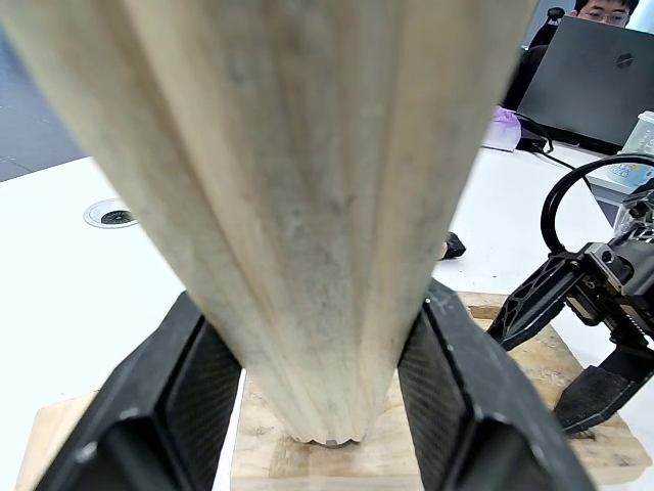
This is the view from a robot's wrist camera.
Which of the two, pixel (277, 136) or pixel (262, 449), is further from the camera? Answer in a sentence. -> Checking pixel (277, 136) against pixel (262, 449), the farther from the camera turns out to be pixel (262, 449).
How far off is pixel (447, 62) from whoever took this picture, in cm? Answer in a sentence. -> Looking through the camera, pixel (447, 62) is about 6.3 cm away.
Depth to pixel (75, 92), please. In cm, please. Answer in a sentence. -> From where the picture was taken, pixel (75, 92) is about 5.7 cm away.
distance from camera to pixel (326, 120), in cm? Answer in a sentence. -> Pixel (326, 120) sits 6.6 cm from the camera.
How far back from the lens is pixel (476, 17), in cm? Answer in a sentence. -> Pixel (476, 17) sits 6.2 cm from the camera.
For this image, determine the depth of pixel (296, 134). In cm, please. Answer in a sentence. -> From the lens, pixel (296, 134) is about 6.7 cm away.
